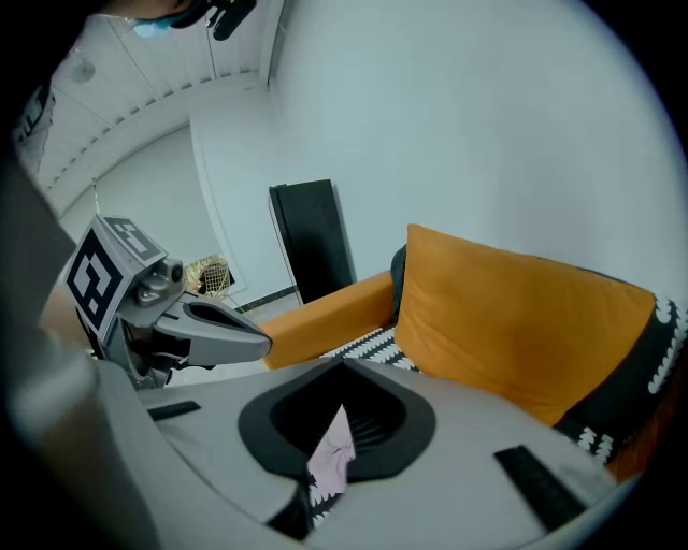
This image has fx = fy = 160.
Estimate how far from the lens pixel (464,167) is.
The camera is 30.0 cm from pixel (464,167).

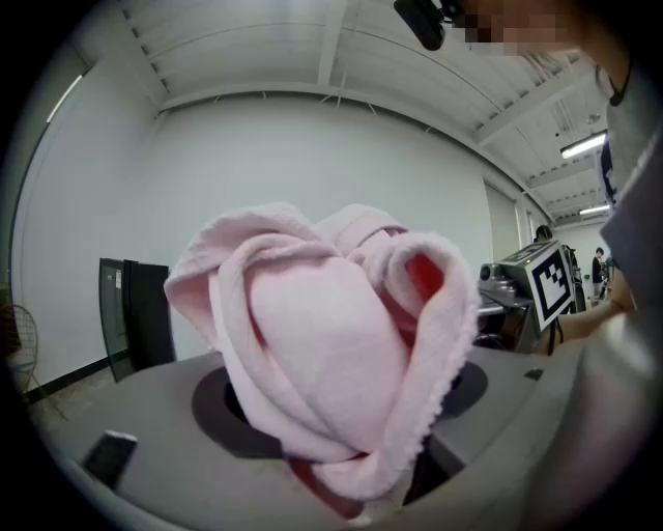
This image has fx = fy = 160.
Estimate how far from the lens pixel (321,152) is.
The camera is 103.3 cm from pixel (321,152).

